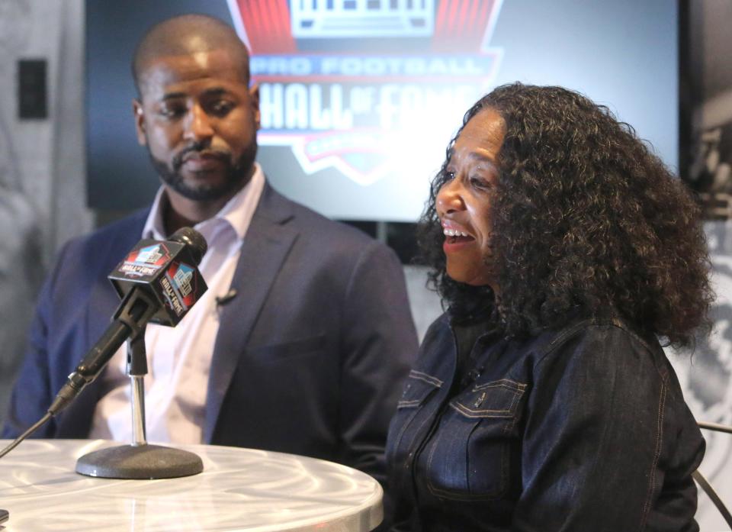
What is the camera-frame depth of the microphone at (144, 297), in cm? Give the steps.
Edge pixels: (47, 410), (206, 252)
True size parallel to the image plane: about 24.7 cm
Size in pixels = sqrt((206 - 47)^2 + (410 - 252)^2) = 224 px
Focal length: about 3330 px
Depth = focal length * true size / size in pixels = 3330 * 24.7 / 224 = 367.2 cm
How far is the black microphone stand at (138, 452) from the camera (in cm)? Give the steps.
Edge pixels: (142, 329), (142, 480)
True size parallel to the image plane: about 16.8 cm
Size in pixels = 480 - 329 = 151 px
Depth = focal length * true size / size in pixels = 3330 * 16.8 / 151 = 370.5 cm
